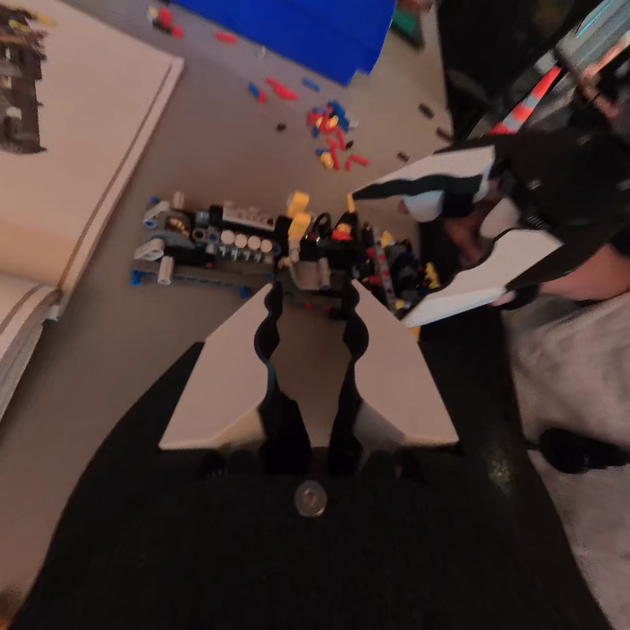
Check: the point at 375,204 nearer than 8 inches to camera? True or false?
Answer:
false
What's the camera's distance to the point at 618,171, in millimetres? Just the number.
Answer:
154
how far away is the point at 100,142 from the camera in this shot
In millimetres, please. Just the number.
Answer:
190
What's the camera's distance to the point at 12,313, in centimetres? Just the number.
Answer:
11.9
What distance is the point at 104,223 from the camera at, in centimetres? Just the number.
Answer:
16.9
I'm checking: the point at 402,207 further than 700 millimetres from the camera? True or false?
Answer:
false
